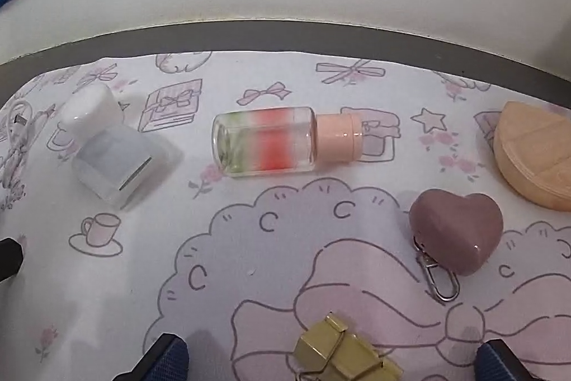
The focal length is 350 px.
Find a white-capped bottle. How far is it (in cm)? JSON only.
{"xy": [113, 150], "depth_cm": 14.0}
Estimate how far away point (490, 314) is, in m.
0.12
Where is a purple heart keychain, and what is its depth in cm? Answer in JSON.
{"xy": [457, 229], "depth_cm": 11.1}
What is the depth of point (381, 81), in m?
0.18
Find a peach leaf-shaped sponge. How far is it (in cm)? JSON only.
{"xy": [546, 162], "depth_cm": 13.3}
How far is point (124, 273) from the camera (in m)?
0.12
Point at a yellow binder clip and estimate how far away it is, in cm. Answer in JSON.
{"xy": [345, 368], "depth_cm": 9.7}
